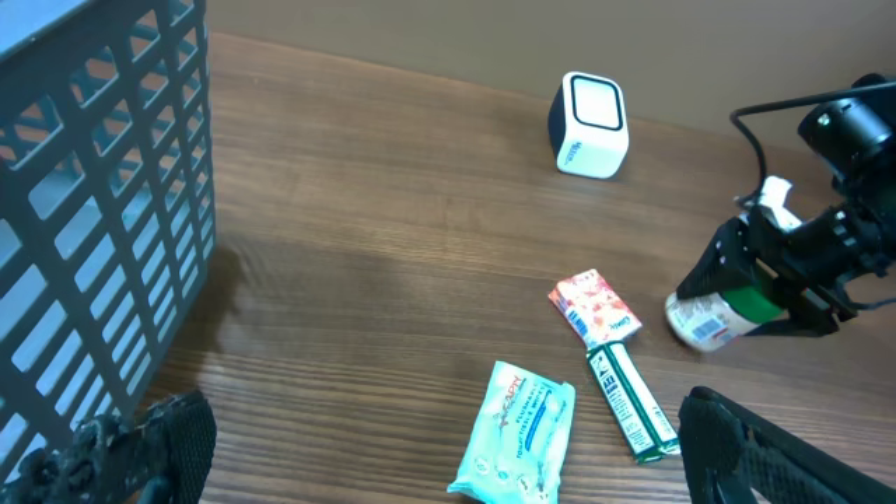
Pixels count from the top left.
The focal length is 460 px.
How wide do my fingers need to spread to hold the green packet in centimeters? Return JSON.
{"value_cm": 3.4}
Say the depth of the green packet. I need it in centimeters. Return JSON.
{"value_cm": 35.8}
